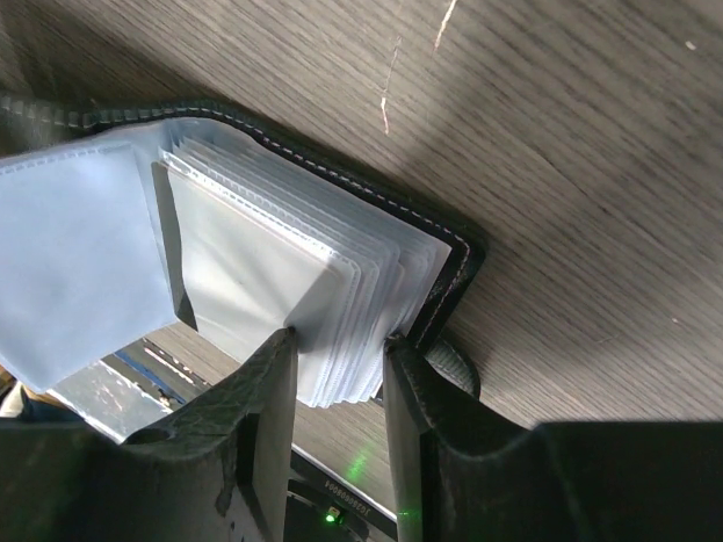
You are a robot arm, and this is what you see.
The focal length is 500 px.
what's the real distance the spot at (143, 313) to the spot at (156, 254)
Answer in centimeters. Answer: It comes to 2.4cm.
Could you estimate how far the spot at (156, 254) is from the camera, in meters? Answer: Its depth is about 0.148m.
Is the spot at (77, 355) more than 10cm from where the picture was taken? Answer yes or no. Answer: yes
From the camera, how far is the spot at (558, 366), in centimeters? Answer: It's about 13.0cm away.
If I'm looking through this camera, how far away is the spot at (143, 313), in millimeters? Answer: Roughly 161mm.
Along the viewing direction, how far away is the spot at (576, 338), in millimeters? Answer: 120mm or so.
